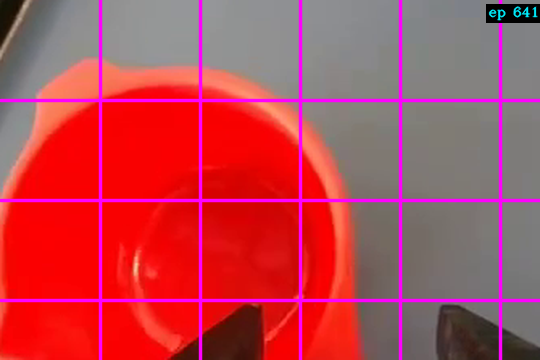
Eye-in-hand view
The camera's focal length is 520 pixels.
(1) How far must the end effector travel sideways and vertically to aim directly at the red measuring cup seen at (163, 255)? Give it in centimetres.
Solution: Left 5 centimeters, up 0 centimeters
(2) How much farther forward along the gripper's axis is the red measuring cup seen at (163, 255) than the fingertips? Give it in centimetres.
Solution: 3 centimeters
